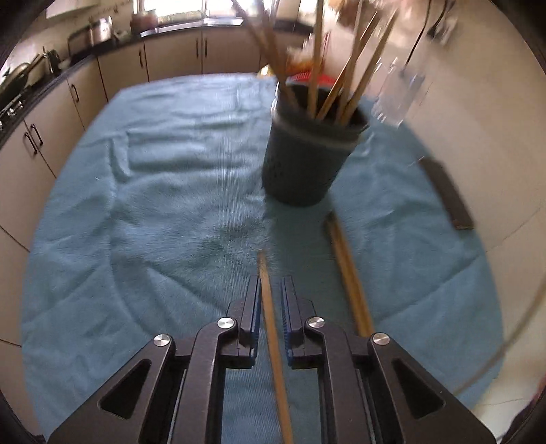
depth to the chopstick at pixel (273,335) ... 5.7 inches
pixel (172,91) depth value ... 12.5 inches
depth at the dark round holder at pixel (309,154) ... 6.0 inches
spatial distance the dark round holder at pixel (309,154) to the chopstick at pixel (273,335) ... 5.6 inches
the blue cloth at pixel (171,205) camera depth ... 7.4 inches
pixel (394,183) camera depth ... 10.4 inches
pixel (357,158) rearward offset from pixel (360,349) ... 8.3 inches
